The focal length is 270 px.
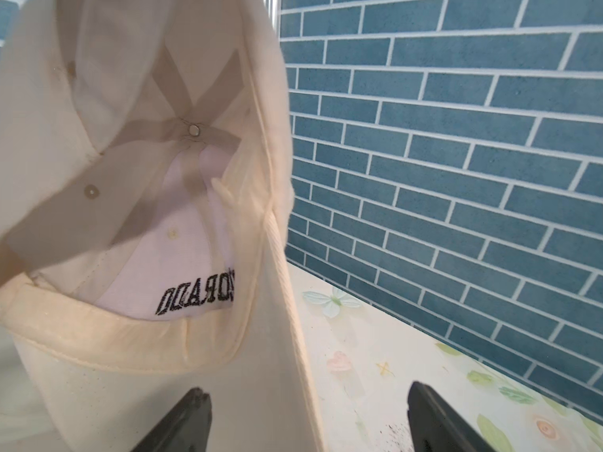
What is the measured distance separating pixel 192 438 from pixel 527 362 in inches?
21.77

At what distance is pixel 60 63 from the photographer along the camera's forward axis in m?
0.102

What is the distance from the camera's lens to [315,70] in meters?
0.520

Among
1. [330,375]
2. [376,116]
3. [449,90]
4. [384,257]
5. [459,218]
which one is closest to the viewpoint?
[330,375]

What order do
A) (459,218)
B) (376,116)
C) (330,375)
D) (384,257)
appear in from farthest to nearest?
(384,257)
(376,116)
(459,218)
(330,375)

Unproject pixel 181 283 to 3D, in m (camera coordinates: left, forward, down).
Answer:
(0.074, 0.166, 0.034)

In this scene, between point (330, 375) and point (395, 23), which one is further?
point (395, 23)

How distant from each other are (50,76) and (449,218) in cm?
47.6

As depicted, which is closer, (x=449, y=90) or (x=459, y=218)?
(x=449, y=90)

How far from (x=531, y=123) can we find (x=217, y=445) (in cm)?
46.7

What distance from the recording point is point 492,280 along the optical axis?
419mm

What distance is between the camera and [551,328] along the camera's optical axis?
15.22 inches

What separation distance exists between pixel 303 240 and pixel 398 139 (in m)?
0.304

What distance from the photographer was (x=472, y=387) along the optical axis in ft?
1.200

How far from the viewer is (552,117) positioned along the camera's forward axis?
1.095 feet

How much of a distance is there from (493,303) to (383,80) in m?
0.390

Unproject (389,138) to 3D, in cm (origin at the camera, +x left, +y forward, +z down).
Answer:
(-15.3, 46.5, -14.0)

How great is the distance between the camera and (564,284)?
36.5 cm

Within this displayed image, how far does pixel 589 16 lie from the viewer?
0.298 m

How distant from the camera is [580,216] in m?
0.338

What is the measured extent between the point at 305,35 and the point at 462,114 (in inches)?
12.50

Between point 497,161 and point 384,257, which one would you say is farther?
point 384,257

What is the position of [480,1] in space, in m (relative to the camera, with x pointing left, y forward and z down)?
(-0.232, 0.351, -0.271)
